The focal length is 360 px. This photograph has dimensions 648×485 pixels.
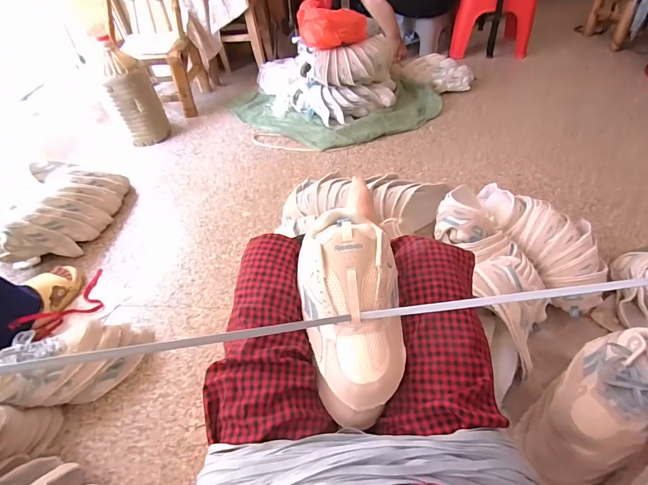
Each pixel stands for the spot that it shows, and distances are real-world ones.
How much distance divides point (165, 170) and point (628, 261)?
1.517m

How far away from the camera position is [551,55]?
1.764m

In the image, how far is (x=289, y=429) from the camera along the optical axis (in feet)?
1.340

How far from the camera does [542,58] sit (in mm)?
1756

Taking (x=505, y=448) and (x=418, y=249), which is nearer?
(x=505, y=448)

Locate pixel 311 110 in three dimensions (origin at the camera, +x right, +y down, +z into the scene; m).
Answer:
(-0.050, -0.580, 1.560)

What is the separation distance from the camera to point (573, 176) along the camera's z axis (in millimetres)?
1171

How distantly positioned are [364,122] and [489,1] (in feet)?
3.077

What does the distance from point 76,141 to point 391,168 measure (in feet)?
4.469

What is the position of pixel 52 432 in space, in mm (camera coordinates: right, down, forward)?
(-574, 402, 801)

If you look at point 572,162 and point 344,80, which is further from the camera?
point 344,80

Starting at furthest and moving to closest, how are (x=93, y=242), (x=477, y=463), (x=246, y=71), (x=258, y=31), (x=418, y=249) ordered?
(x=246, y=71)
(x=258, y=31)
(x=93, y=242)
(x=418, y=249)
(x=477, y=463)

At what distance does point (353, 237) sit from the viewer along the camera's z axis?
0.433 meters

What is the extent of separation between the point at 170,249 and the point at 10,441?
56.2 centimetres

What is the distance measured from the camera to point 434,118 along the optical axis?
149.0 cm

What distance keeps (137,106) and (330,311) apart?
1.414m

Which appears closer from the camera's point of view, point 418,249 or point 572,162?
point 418,249

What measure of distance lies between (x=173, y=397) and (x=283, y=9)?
1.986m

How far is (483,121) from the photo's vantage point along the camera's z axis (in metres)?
1.448

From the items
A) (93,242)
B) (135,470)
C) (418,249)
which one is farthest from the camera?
(93,242)

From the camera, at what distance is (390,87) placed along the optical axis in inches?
62.44

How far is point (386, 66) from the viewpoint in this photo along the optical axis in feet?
4.958

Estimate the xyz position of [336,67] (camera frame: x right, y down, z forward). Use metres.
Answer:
(0.052, -0.674, 1.363)
